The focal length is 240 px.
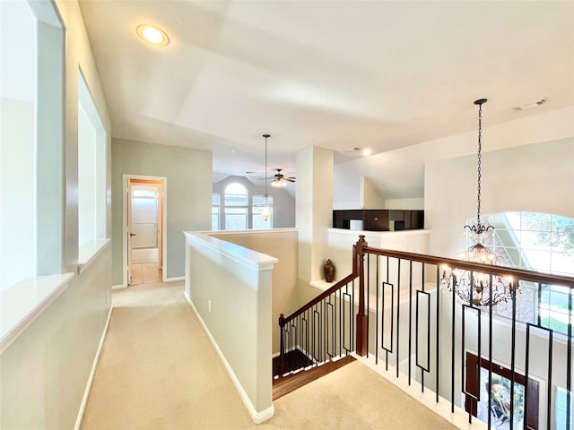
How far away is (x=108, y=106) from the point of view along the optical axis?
10.4 feet

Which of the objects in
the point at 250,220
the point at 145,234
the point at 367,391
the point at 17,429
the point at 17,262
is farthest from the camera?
the point at 250,220

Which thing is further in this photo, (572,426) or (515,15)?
(572,426)

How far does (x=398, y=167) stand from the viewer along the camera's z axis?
222 inches

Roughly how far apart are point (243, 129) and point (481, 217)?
14.8 ft

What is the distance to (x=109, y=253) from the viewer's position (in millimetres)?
3426

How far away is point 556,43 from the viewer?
1928mm

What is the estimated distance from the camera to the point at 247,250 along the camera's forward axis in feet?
7.22

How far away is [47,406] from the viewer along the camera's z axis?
1180 millimetres

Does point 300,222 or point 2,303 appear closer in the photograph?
point 2,303

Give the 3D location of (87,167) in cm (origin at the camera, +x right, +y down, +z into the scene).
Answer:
(-264, -64, 321)

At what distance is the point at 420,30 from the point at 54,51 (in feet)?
7.93

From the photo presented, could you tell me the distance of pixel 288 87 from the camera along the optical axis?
8.68 ft

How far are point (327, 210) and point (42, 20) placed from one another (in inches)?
181

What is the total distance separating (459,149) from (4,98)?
6.34m

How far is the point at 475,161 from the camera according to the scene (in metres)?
4.32

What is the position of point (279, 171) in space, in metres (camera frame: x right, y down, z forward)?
(-0.22, -1.28, 7.12)

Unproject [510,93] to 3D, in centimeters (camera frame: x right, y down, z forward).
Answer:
(252, -137, 273)

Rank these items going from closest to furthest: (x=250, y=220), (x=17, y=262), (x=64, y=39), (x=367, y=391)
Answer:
1. (x=64, y=39)
2. (x=367, y=391)
3. (x=17, y=262)
4. (x=250, y=220)

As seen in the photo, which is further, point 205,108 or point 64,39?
point 205,108

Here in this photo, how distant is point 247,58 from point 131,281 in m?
4.80

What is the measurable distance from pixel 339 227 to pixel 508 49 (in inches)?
146

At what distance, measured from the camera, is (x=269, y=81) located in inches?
100.0
